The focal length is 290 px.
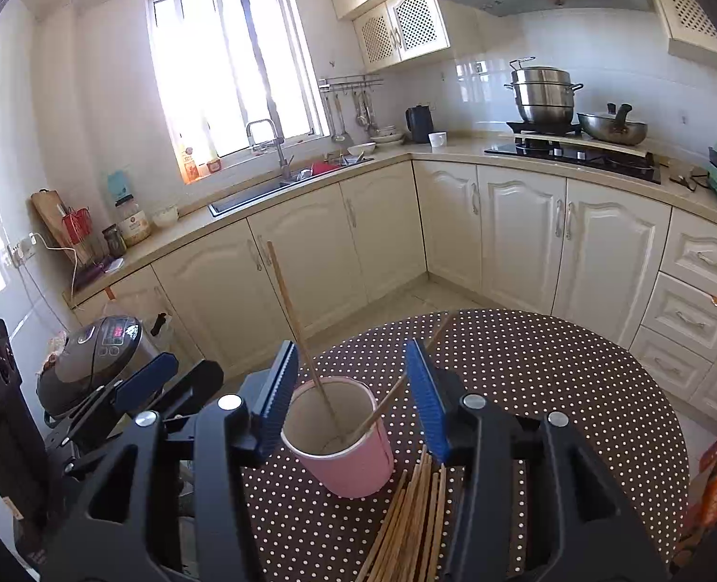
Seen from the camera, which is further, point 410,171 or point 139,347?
point 410,171

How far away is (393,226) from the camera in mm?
1437

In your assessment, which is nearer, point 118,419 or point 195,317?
point 118,419

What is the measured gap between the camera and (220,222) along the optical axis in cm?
100.9

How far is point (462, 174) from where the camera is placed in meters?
1.154

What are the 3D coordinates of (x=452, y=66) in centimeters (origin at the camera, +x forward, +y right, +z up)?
(134.9, 59.1, 136.8)

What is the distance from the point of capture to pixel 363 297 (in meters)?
1.492

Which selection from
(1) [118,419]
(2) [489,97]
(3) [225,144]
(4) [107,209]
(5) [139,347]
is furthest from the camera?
(3) [225,144]

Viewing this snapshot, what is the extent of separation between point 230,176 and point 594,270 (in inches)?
70.83

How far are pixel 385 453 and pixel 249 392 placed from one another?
19.4 centimetres

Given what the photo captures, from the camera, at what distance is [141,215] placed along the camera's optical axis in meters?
1.151

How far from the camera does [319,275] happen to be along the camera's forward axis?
51.66 inches

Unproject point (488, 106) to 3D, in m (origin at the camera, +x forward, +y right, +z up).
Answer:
(1.344, 0.767, 1.060)

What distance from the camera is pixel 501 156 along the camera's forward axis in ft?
3.206

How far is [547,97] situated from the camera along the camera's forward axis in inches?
31.54

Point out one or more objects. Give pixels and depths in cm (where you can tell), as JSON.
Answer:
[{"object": "pink paper cup", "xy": [343, 453], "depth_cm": 18.6}, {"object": "orange package", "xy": [716, 493]}, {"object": "round polka-dot table", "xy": [564, 384], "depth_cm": 29.1}, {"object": "rice cooker", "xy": [95, 355]}]

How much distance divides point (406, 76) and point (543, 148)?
1.251 m

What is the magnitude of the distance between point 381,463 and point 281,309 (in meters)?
1.104
